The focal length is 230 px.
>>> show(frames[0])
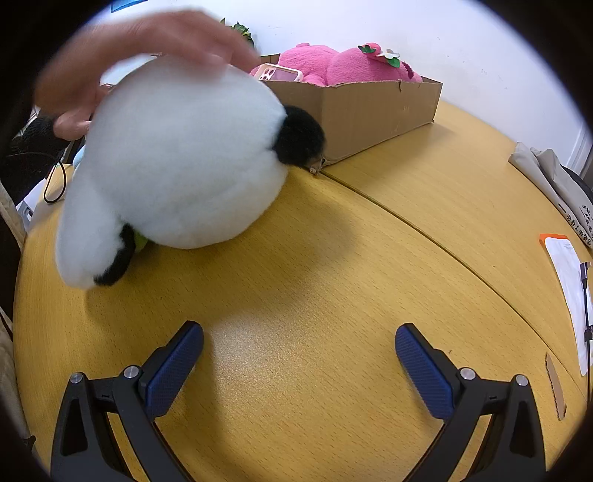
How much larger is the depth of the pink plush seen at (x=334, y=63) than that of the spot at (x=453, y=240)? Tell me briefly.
About 96mm.
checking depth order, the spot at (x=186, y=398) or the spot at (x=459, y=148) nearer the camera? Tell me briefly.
The spot at (x=186, y=398) is nearer the lens.
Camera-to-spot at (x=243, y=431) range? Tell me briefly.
The spot at (x=243, y=431) sits about 81mm away.
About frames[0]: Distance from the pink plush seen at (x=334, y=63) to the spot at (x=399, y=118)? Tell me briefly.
The distance is about 135mm.
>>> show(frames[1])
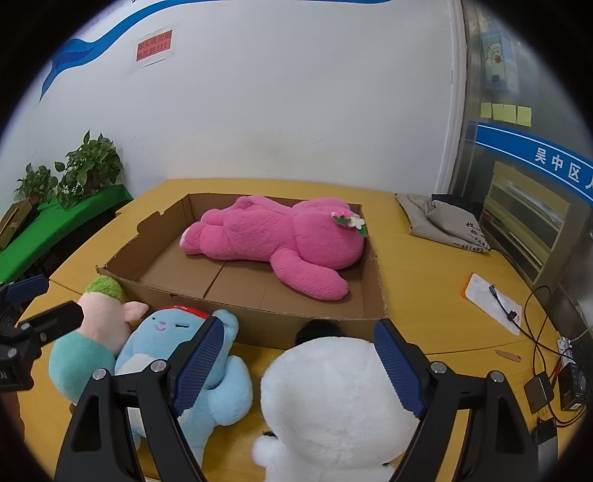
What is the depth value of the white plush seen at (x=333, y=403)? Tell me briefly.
Somewhere near 137mm.
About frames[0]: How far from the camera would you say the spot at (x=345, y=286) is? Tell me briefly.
It's roughly 129mm from the lens.
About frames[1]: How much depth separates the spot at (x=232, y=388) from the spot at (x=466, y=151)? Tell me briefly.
528mm behind.
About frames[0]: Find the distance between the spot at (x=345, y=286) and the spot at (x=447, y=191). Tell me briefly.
roughly 162mm
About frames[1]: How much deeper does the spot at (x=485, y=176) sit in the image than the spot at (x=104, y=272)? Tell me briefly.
Looks like 402mm.
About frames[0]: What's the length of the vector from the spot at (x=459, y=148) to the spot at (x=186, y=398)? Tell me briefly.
Looks like 437mm.
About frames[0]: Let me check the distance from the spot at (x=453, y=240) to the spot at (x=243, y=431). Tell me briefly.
190mm
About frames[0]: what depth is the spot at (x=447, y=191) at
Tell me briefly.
Close to 189mm.
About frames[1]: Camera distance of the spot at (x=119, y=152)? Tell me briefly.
873mm, roughly.
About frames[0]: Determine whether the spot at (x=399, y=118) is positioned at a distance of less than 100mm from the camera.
No.
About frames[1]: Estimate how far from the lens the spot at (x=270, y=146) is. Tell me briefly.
Approximately 865mm.
